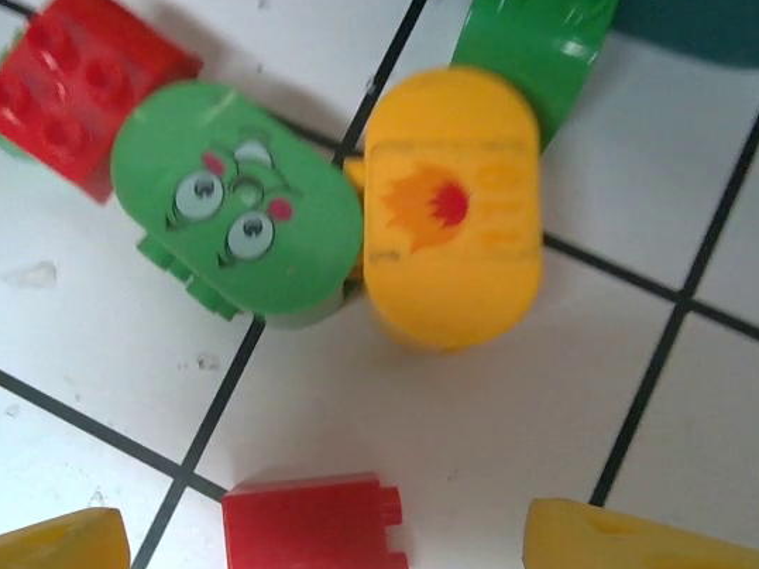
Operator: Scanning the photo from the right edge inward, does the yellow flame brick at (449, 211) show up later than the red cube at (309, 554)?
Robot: no
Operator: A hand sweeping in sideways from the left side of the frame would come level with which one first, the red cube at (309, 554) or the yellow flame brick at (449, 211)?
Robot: the red cube
